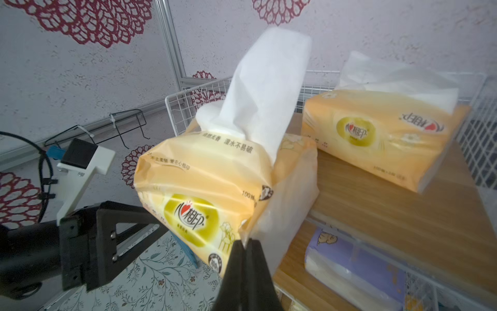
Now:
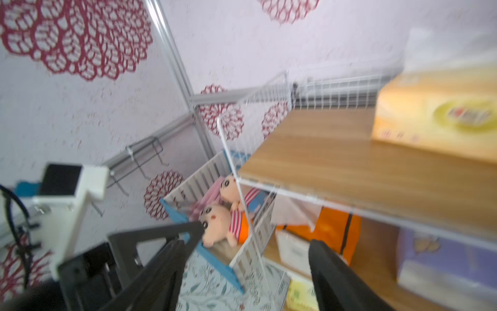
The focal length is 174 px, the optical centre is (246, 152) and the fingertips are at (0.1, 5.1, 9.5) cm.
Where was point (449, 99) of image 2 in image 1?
[347, 115]
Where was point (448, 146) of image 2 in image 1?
[344, 154]
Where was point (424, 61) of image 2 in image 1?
[355, 81]
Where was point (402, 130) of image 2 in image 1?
[317, 136]
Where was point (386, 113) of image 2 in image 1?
[309, 119]
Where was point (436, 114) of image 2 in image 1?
[338, 126]
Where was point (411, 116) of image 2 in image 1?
[323, 125]
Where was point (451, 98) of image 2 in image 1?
[348, 114]
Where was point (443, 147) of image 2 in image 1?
[342, 154]
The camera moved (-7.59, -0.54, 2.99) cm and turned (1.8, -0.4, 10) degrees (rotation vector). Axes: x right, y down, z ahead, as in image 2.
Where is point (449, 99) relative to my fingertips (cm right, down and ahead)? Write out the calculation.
Match in image 1: (347, 115)
Lens distortion: small
Without the rotation = (347, 115) rotated by (-1.8, 0.4, -10) degrees = (340, 104)
Parallax in x = 340 − 449 = -109 px
Pixels from centre = 340 − 246 = 94 px
Depth = (focal length × move right − pixels from centre × move ahead) / parallax = (174 × (-7.59) − 94 × 2.99) / (-109) = (-1320.66 − 281.06) / (-109) = -1601.72 / (-109) = 14.7 cm
Right of the camera ≈ 17.3 cm
Down from the camera ≈ -4.2 cm
From the fingertips = (right, down, depth) − fingertips = (17.3, -4.2, 14.7) − (0.1, 5.1, 9.5) = (17.2, -9.3, 5.2) cm
Is that point where the fingertips would close? no
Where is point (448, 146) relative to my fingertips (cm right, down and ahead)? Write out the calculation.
Match in image 1: (344, 154)
Lens distortion: small
Without the rotation = (344, 154) rotated by (-1.8, 0.4, -10) degrees = (345, 142)
Parallax in x = 345 − 448 = -103 px
Pixels from centre = 345 − 246 = 99 px
Depth = (focal length × move right − pixels from centre × move ahead) / parallax = (174 × (-7.59) − 99 × 2.99) / (-103) = (-1320.66 − 296.01) / (-103) = -1616.67 / (-103) = 15.7 cm
Right of the camera = (x − centre x) × depth / focal length = (448 − 246) × 15.7 / 174 = 18.2 cm
Down from the camera = (y − centre y) × depth / focal length = (146 − 152) × 15.7 / 174 = -0.5 cm
From the fingertips = (right, down, depth) − fingertips = (18.2, -0.5, 15.7) − (0.1, 5.1, 9.5) = (18.1, -5.6, 6.2) cm
Is that point where the fingertips would close? no
